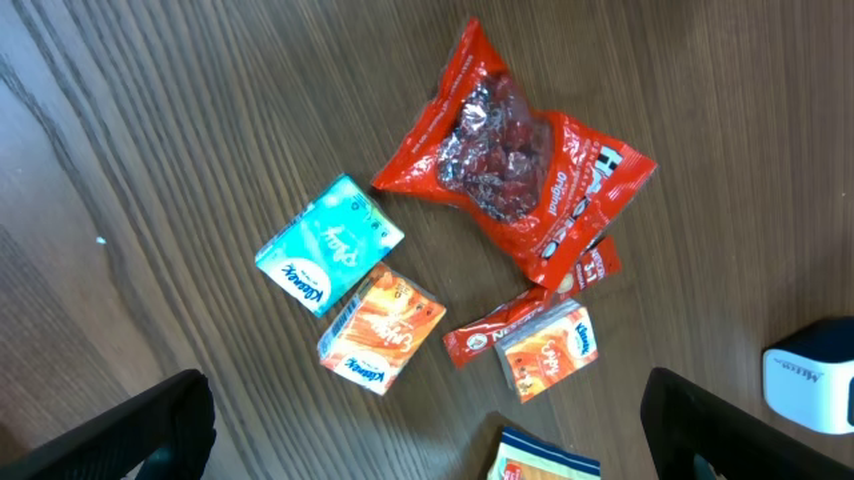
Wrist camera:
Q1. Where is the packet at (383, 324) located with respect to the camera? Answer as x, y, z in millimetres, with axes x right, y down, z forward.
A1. (-28, 53, 276)

